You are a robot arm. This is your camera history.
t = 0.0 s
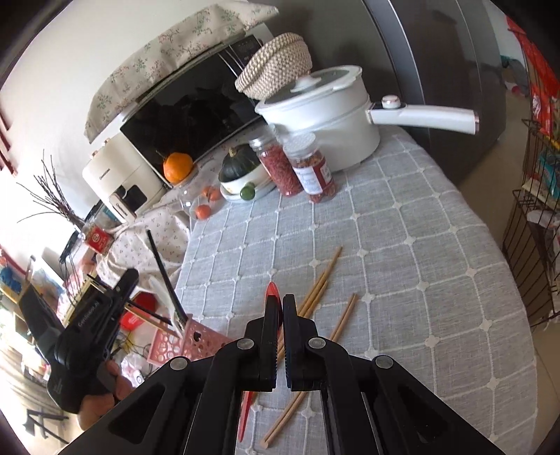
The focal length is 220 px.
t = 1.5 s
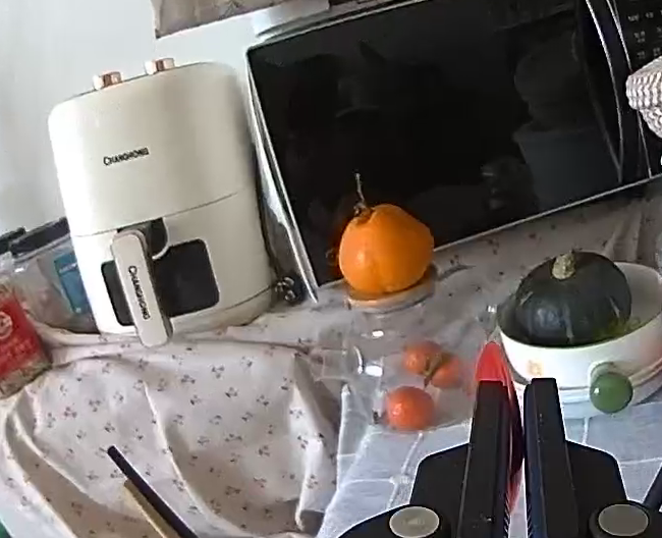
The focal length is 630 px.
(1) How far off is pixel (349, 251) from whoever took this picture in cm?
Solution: Approx. 51.2 cm
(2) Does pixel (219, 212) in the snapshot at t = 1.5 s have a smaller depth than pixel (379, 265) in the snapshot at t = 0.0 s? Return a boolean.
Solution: False
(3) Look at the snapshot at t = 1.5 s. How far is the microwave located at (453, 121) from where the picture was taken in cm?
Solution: Approx. 57.6 cm
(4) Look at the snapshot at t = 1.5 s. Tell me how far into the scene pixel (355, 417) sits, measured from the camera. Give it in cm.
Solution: Approx. 59.9 cm
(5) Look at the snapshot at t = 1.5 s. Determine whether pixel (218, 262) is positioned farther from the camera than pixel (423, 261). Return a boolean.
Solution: True
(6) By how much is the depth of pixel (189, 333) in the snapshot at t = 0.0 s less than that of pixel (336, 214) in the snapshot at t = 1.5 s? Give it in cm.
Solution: 36.9 cm
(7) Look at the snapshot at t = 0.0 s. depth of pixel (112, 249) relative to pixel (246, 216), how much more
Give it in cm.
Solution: Approx. 15.7 cm
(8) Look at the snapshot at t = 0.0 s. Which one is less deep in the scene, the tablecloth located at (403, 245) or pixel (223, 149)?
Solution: The tablecloth located at (403, 245)
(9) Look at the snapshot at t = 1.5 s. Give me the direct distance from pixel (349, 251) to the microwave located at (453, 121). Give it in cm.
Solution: Approx. 17.1 cm
